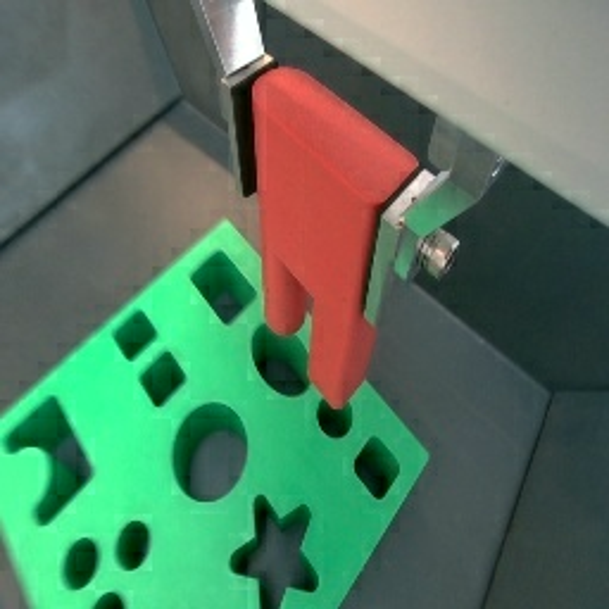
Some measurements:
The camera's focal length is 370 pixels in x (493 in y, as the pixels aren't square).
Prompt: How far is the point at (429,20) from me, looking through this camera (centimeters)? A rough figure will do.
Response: Close to 7 centimeters.

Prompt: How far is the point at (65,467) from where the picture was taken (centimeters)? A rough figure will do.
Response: Maybe 27 centimeters.

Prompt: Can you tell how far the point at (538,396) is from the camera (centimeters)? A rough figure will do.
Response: I'd estimate 34 centimeters.

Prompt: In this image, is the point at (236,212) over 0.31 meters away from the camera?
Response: yes

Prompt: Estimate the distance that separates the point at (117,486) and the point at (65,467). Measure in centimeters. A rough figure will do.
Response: Approximately 6 centimeters.

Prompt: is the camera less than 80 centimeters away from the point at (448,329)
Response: yes

